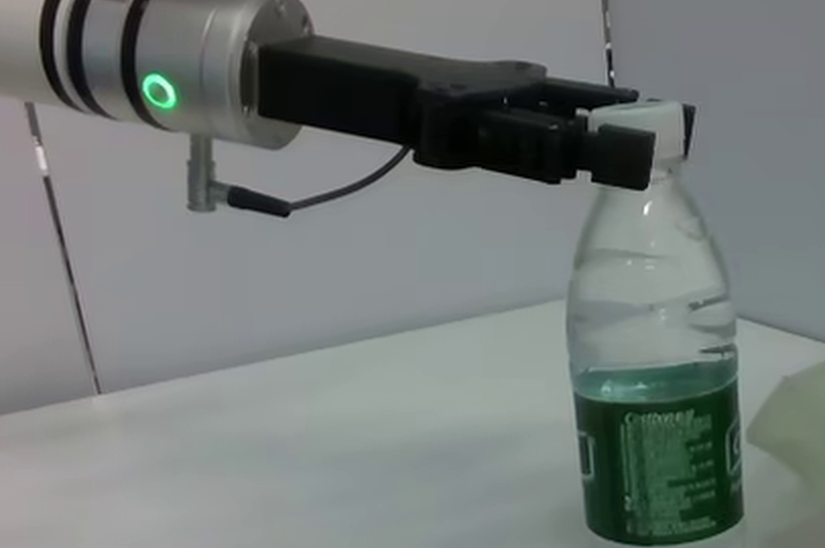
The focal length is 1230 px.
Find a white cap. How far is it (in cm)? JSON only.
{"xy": [657, 116], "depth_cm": 40.2}
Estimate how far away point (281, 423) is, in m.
0.710
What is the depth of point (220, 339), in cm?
84.9
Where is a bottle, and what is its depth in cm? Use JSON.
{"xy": [653, 317], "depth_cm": 41.1}
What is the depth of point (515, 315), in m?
0.908
